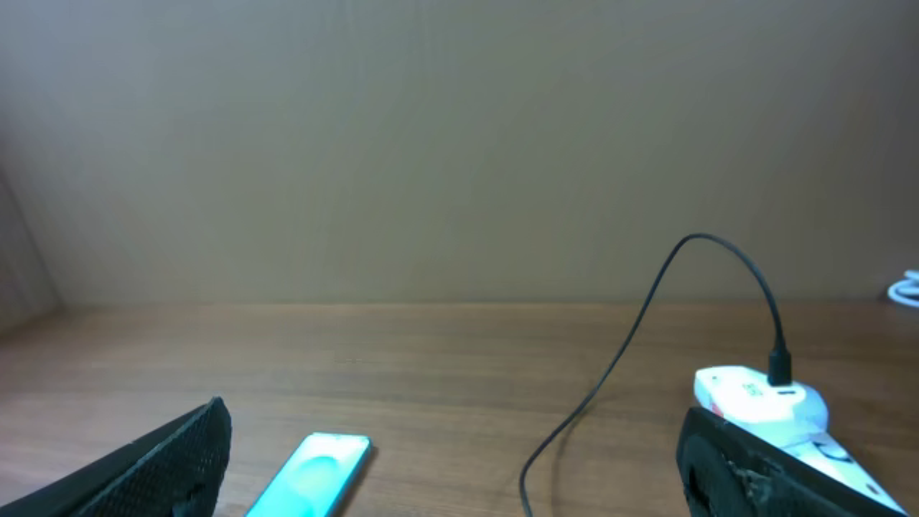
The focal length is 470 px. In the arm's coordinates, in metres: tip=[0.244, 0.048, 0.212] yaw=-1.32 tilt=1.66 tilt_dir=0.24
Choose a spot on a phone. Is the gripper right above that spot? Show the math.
Phone: pixel (305, 493)
Spot straight below the gripper: below the picture
Offset right in the picture ≈ -0.149 m
Offset up in the picture ≈ 0.207 m
Picture right, in the arm's axes = (cos(yaw), sin(yaw)) = (cos(-1.32), sin(-1.32)) = (0.248, -0.969)
Picture up, in the arm's axes = (-sin(yaw), cos(yaw)) = (0.969, 0.248)
Move = offset right × picture right + offset up × picture up = -0.149 × (0.248, -0.969) + 0.207 × (0.969, 0.248) = (0.164, 0.196) m
Goal = tip + move = (0.244, 0.048) + (0.164, 0.196) = (0.408, 0.244) m
Length of the move = √(0.164² + 0.196²) = 0.256 m
Lined up (within 0.02 m)? 0.256 ≥ 0.02, so no
